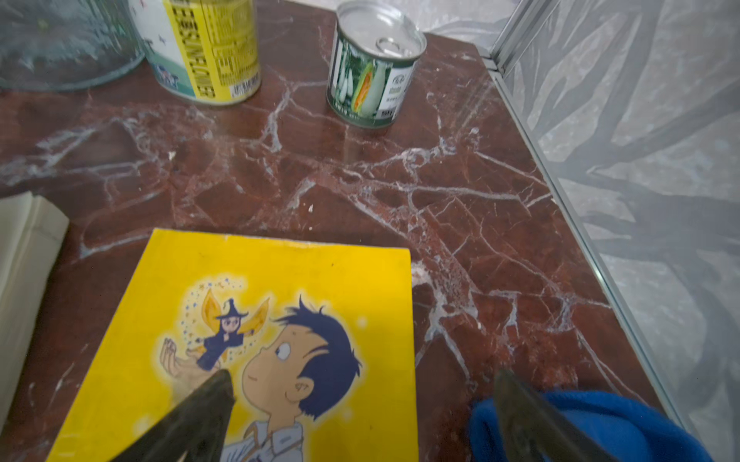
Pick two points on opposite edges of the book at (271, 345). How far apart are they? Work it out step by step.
True size ≈ 14.9 cm
Edges: (100, 345), (413, 345)
Size in pixels = 413 − 100 = 313 px
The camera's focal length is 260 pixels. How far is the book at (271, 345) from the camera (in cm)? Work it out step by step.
Depth = focal length × true size / size in pixels = 260 × 14.9 / 313 = 12.4 cm
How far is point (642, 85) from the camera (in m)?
0.267
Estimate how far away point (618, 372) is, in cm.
18.8
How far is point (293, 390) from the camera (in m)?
0.123
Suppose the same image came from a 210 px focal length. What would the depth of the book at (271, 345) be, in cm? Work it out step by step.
Depth = focal length × true size / size in pixels = 210 × 14.9 / 313 = 10.0 cm
